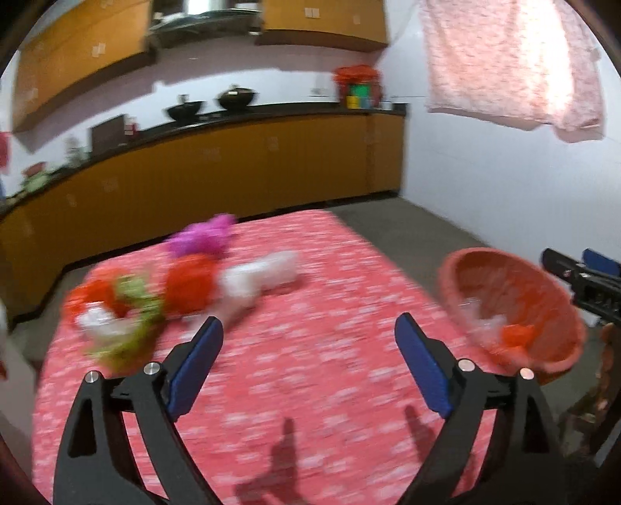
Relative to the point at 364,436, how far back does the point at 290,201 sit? That's about 1.6 m.
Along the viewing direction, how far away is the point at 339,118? Roughly 1.5 m from the viewpoint.
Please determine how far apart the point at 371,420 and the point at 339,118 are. About 1.8 m.
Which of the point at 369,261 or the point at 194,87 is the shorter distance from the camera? It's the point at 369,261.
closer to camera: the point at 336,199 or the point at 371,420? The point at 371,420 is the nearer one.
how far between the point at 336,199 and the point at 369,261 Estimated: 1.7 m.
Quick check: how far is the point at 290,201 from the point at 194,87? ~1.3 m
